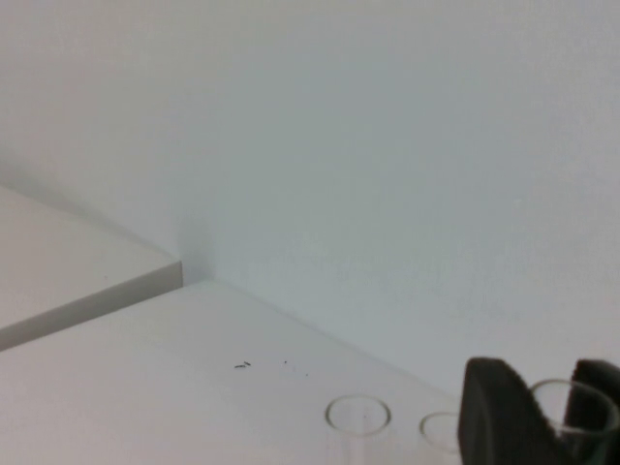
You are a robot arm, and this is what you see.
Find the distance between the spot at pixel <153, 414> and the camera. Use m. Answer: about 0.401 m
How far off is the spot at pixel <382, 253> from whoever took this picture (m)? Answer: about 0.426 m
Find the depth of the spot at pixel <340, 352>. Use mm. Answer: about 476 mm
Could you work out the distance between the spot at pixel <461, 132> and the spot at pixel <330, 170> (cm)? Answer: about 10.9 cm
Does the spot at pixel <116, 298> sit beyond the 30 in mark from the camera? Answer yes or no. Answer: no
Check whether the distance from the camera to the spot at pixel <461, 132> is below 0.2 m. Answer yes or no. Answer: no
